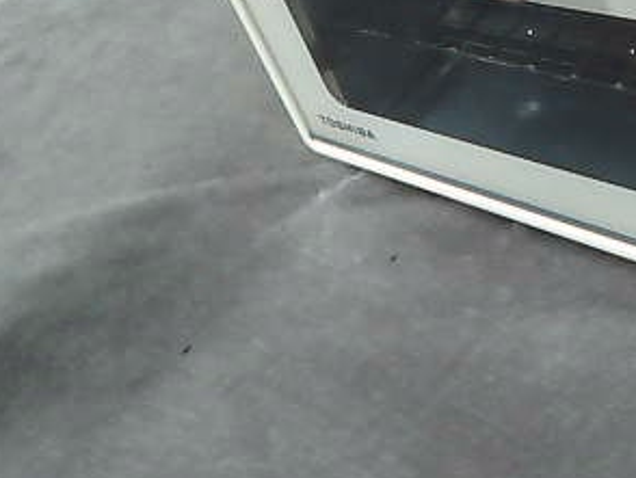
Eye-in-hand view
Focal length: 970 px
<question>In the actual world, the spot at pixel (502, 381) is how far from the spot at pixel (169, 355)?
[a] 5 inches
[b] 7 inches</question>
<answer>[b] 7 inches</answer>
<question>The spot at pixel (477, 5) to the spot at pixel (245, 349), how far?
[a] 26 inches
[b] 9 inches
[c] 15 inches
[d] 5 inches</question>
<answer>[b] 9 inches</answer>
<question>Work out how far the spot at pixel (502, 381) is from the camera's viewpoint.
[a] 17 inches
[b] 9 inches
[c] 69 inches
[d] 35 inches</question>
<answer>[a] 17 inches</answer>
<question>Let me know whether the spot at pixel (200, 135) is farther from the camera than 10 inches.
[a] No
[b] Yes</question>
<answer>[b] Yes</answer>
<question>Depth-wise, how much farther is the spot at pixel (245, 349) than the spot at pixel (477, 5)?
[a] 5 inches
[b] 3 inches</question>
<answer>[a] 5 inches</answer>
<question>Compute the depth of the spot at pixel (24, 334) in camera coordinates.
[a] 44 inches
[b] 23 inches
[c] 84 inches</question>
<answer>[b] 23 inches</answer>
